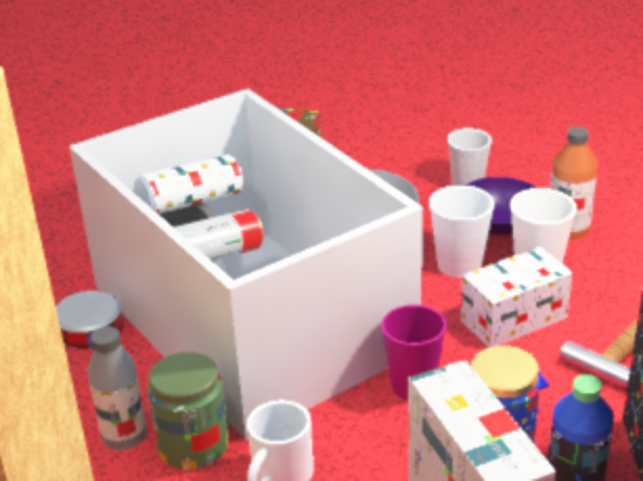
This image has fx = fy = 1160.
In this picture, how far from the camera is the jar at (187, 410) in m?
About 1.27 m
How far away does the mug at (279, 459) sit from the point where this was shot in m?
About 1.26 m
does the cup at (468, 155) sit further than 1 m away from the lens
Reply YES or NO.
YES
What's the distance from my viewpoint to point (520, 277) in m?
About 1.48 m
